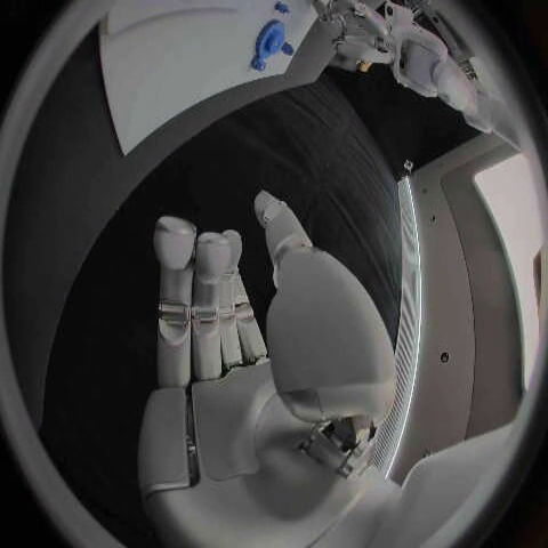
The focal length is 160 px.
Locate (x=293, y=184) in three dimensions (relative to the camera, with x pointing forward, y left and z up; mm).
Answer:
(821, -141, 408)

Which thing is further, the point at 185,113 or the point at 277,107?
the point at 277,107

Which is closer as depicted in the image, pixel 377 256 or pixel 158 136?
pixel 158 136

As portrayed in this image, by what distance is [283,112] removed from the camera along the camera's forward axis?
912 mm

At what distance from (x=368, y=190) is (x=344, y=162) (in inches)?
14.23

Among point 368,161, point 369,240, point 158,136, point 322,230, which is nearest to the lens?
point 158,136

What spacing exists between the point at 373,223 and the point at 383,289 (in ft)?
1.585

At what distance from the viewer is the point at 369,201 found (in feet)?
3.989

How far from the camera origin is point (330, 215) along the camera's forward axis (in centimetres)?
91.9

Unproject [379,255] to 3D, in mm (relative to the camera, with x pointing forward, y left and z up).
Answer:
(1155, -972, 129)

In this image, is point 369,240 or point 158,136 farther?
point 369,240

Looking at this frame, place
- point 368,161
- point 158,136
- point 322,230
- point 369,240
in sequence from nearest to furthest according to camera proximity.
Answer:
point 158,136 → point 322,230 → point 369,240 → point 368,161

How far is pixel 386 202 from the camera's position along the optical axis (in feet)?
4.760

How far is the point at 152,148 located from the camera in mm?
149

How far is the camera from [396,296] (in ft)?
4.057

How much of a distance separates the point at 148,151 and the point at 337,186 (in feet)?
3.783

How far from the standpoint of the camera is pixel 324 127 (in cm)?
110.9

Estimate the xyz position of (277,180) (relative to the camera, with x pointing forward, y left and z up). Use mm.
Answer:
(772, -46, 397)

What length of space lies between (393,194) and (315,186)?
1.697 m

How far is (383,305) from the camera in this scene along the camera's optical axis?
1.072 meters

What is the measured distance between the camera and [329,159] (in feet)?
3.379

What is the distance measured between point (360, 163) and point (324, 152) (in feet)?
1.907

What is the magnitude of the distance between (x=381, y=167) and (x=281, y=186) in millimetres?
1908
